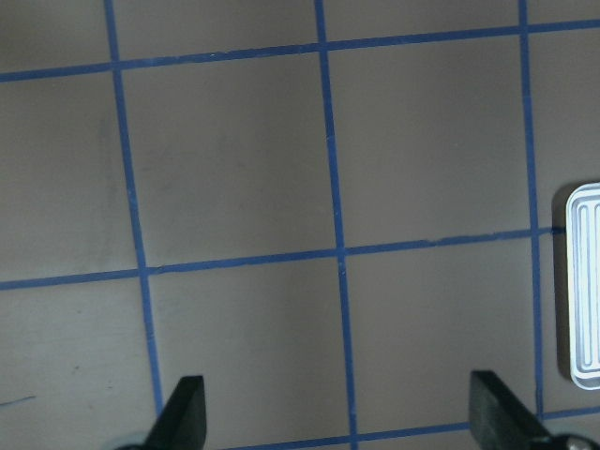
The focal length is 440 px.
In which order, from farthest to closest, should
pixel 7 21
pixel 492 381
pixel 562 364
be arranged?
1. pixel 562 364
2. pixel 7 21
3. pixel 492 381

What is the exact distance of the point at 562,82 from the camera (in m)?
0.52

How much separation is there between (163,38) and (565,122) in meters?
0.48

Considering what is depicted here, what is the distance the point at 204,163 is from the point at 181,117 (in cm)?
5.9

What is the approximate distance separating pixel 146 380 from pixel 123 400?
0.04m

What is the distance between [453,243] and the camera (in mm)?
532

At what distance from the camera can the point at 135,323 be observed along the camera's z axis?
0.53 metres

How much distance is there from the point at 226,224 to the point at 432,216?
0.815 feet

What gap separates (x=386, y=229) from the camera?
527mm

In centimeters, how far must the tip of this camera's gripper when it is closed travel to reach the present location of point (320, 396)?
41.8

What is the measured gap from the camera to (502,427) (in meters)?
0.12

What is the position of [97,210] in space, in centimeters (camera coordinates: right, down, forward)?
(-24.1, -1.7, 51.4)

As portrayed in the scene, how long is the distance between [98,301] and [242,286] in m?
0.17

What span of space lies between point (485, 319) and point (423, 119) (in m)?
0.26

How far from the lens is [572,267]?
53.7 cm

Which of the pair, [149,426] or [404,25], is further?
[149,426]

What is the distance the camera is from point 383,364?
1.789 feet

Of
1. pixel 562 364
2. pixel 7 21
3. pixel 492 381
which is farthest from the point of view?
pixel 562 364

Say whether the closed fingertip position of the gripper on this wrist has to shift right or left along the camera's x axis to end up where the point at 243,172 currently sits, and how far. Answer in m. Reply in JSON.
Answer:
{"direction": "left", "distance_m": 0.081}

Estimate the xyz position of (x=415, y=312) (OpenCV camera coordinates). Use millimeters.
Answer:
(141, 108, 540)

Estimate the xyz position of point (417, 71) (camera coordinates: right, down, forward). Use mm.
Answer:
(135, -179, 509)

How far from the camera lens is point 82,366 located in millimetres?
533

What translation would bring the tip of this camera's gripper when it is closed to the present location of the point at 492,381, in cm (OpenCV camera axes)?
(4.7, -1.0, -2.6)

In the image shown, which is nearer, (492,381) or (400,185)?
(492,381)

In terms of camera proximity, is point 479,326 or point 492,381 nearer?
point 492,381

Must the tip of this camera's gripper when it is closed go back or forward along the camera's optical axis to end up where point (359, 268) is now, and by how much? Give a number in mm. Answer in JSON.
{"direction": "forward", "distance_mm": 371}

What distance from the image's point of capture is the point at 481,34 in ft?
1.66
